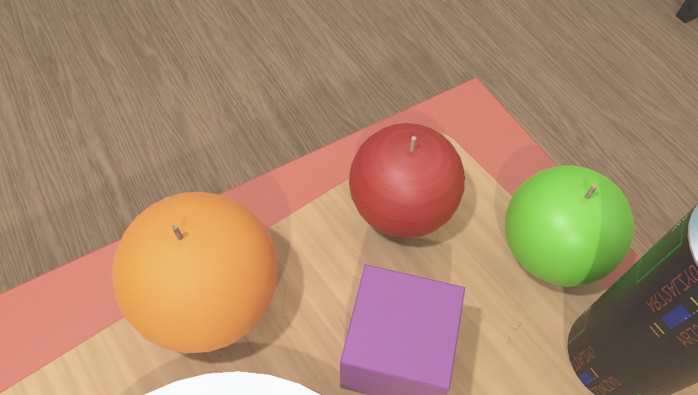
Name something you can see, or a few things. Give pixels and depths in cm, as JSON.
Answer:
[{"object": "block", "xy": [402, 335], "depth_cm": 26.2}]

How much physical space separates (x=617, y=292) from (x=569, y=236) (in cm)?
4.0

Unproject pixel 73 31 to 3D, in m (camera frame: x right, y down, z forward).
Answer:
(-0.654, -0.394, 1.376)

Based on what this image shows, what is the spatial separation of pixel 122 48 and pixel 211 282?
125.3 cm

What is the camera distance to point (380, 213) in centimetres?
30.6

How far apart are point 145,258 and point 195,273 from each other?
0.079ft

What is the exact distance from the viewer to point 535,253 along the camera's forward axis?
29.5 centimetres

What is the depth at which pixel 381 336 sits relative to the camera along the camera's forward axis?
0.262 m

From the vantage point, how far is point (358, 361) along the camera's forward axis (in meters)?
0.256

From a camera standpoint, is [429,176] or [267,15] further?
[267,15]

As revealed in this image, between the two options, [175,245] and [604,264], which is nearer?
[175,245]

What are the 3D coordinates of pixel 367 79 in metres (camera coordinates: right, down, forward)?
(0.042, -0.267, 1.308)

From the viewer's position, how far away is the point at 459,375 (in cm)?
30.1

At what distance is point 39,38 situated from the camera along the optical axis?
136.4cm

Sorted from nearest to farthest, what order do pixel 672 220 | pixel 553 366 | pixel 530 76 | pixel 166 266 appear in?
pixel 166 266 → pixel 553 366 → pixel 672 220 → pixel 530 76

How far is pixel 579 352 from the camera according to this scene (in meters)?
0.289

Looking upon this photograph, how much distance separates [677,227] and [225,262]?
0.183 meters

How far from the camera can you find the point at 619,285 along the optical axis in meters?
0.253
